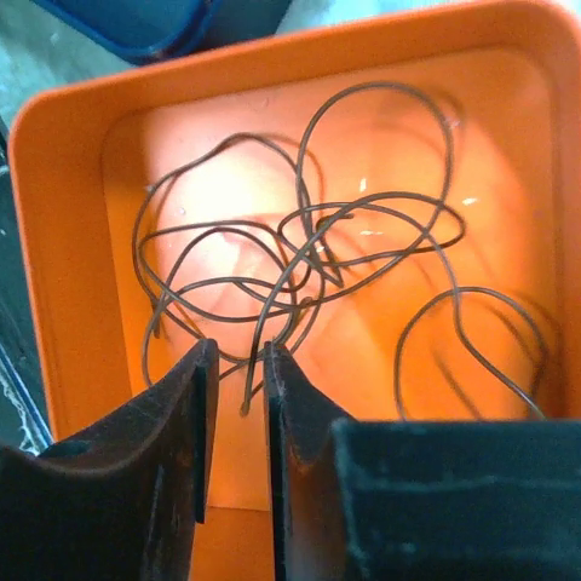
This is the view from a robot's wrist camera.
> Please find the distance between the orange tray at pixel x=495, y=55 and the gripper's fingertips. Tell me briefly.
Roughly 137 mm.
